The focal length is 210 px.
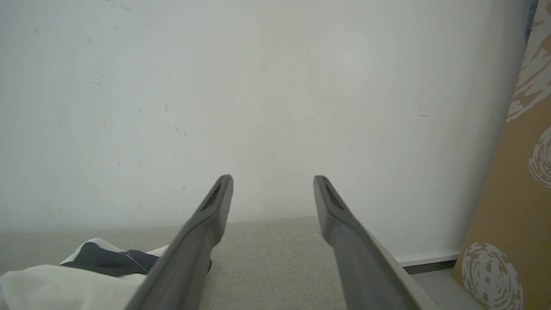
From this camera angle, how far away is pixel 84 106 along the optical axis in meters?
0.496

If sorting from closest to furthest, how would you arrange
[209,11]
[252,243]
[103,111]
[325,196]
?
1. [325,196]
2. [252,243]
3. [209,11]
4. [103,111]

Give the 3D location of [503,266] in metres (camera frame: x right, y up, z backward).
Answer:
(0.663, -0.325, -0.575)

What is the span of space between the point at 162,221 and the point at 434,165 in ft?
2.743

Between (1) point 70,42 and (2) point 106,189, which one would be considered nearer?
(1) point 70,42

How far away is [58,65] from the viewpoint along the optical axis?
46.2 cm

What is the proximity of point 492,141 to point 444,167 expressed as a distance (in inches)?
6.85

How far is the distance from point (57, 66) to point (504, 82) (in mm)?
1175

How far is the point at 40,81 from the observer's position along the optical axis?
1.537ft

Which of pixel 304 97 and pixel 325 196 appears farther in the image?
pixel 304 97

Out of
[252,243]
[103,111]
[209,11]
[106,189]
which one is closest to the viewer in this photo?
[252,243]

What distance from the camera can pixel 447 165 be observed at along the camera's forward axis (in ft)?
2.146

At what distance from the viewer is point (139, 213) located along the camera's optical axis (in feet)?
1.964

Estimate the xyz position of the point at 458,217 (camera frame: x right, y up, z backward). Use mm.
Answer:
(650, -223, -729)

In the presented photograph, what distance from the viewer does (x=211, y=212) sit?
0.275ft

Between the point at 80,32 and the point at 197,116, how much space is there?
30.6 centimetres

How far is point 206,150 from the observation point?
0.558m

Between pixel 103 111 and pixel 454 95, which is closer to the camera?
pixel 103 111

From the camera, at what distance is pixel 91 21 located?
44.2cm

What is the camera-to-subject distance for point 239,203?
618 millimetres

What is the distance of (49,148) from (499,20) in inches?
48.24

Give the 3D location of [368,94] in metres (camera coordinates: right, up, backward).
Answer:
(0.247, 0.158, -0.555)

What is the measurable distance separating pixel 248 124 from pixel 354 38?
332mm
